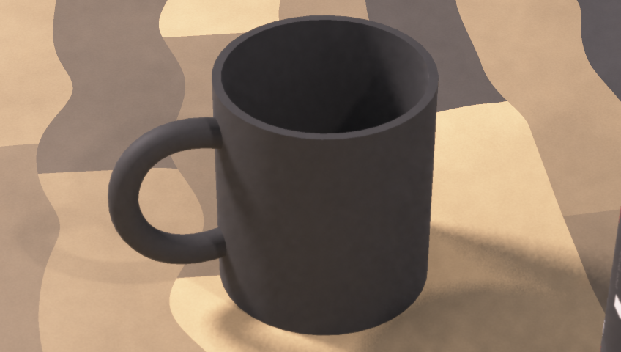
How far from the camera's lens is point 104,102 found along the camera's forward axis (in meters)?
0.649

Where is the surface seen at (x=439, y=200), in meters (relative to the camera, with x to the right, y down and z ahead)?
(0.047, 0.009, 0.598)

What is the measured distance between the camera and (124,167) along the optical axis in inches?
20.22

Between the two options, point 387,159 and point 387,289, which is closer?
point 387,159

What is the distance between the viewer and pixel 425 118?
509 millimetres

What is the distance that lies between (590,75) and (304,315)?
7.62 inches

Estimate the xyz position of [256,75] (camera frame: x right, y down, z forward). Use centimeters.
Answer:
(-1.8, -3.4, 55.0)

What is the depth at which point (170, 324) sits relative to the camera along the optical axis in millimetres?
543

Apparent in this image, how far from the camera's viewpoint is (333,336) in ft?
1.767

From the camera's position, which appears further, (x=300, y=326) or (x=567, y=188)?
(x=567, y=188)

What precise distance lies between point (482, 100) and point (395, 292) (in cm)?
13.6

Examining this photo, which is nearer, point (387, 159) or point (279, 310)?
point (387, 159)

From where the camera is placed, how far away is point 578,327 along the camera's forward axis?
0.542 meters

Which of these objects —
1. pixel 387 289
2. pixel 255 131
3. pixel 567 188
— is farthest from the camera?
pixel 567 188

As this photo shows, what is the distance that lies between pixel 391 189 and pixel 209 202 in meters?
0.105

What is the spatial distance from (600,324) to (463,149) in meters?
0.106

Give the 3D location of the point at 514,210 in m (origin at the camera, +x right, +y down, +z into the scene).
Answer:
(0.074, 0.013, 0.593)

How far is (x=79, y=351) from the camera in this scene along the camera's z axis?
20.97 inches

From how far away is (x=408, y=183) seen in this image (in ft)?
1.693

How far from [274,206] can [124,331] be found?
0.234 feet

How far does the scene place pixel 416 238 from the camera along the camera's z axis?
1.757 ft

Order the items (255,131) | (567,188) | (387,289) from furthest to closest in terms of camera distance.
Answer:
(567,188) > (387,289) > (255,131)

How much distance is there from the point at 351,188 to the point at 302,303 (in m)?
0.049
